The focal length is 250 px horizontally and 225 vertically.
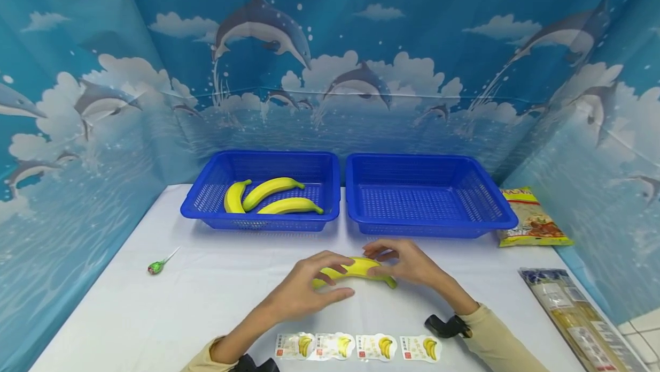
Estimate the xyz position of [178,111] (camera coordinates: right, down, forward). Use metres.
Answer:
(-0.351, -0.192, 0.572)

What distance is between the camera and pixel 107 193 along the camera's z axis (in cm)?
52.5

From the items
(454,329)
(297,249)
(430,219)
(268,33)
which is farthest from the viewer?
(430,219)

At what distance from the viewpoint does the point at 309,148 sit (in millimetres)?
713

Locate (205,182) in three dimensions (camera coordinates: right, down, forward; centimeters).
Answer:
(-31.3, -1.0, 62.6)

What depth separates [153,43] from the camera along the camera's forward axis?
0.468 meters

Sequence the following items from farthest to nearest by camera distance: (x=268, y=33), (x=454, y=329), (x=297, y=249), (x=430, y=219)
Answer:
(x=430, y=219), (x=297, y=249), (x=268, y=33), (x=454, y=329)

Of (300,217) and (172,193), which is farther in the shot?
(172,193)

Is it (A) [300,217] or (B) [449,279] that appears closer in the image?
(B) [449,279]

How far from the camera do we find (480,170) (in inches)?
25.90

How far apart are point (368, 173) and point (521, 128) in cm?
38.0

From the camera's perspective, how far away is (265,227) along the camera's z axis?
0.622 meters

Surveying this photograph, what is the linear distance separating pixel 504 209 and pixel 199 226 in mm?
706

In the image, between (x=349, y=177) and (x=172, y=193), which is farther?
(x=172, y=193)

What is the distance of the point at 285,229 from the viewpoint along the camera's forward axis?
0.624m

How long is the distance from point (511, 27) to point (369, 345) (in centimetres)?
67.8

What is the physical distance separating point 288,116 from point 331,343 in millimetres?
532

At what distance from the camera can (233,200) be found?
64.4 centimetres

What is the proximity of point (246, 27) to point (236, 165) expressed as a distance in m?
0.389

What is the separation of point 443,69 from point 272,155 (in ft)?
1.589

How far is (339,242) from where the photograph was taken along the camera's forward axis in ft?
1.994

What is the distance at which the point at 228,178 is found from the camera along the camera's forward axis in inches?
28.18

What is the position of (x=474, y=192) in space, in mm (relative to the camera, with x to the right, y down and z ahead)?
(367, 17, 668)
